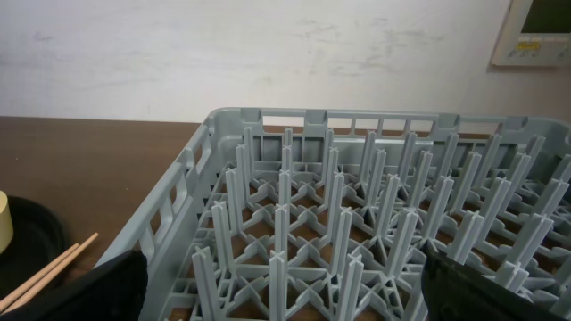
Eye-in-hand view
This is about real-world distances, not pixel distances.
What is the distance between the point at <443, 133> and the point at <193, 37>, measured point to point? A rough figure will do.
My estimate is 48 centimeters.
Is the point at <305, 269> or is the point at <331, 131> the farther one from the camera?
Probably the point at <331, 131>.
Work out how far the point at <443, 133> is from the camera's viewpoint. A rough figure will do.
It's about 42 centimeters away.
Distance of the point at <331, 131> relative to the point at <508, 40>? A rough figure will do.
Around 38 centimeters.
